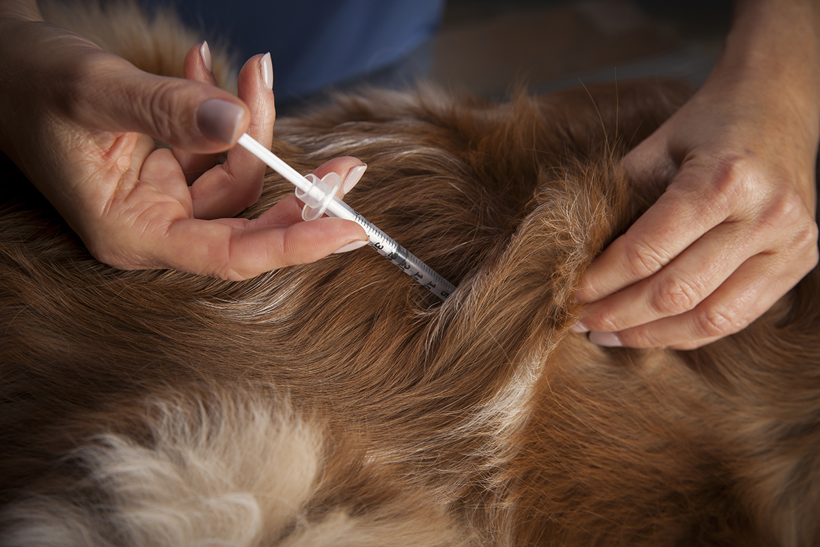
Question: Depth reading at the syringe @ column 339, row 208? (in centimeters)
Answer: Around 22.3 cm.

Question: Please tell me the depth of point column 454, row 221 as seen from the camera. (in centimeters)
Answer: 25.5 cm, roughly.

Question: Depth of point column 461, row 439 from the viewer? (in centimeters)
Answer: I'd estimate 22.2 cm.

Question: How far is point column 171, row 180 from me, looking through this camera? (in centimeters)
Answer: 23.8 cm from the camera.

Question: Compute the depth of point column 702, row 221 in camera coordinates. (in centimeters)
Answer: Roughly 23.2 cm from the viewpoint.

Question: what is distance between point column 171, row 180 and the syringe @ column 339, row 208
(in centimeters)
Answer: approx 7.3 cm

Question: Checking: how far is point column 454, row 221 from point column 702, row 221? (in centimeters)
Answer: Around 10.0 cm, point to point.

